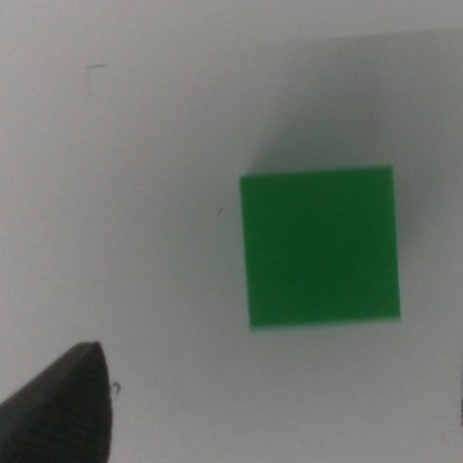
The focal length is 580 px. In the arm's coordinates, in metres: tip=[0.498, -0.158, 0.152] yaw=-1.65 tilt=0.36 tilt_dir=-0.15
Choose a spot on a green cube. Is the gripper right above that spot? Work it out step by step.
Green cube: at (319, 214)
Spot straight below the gripper: (286, 321)
Gap right in the image ≈ 0.011 m
Gap up in the image ≈ 0.033 m
Image right, in the arm's axes = (cos(yaw), sin(yaw)) = (cos(-1.65), sin(-1.65)) = (-0.079, -0.997)
Image up, in the arm's axes = (-sin(yaw), cos(yaw)) = (0.997, -0.079)
Move = gap right × image right + gap up × image up = 0.011 × (-0.079, -0.997) + 0.033 × (0.997, -0.079) = (0.032, -0.014) m
Goal = tip + move = (0.498, -0.158) + (0.032, -0.014) = (0.530, -0.172) m
Distance to move = √(0.032² + (-0.014)²) = 0.035 m
Lined up (within 0.02 m)? 0.035 ≥ 0.02, so no
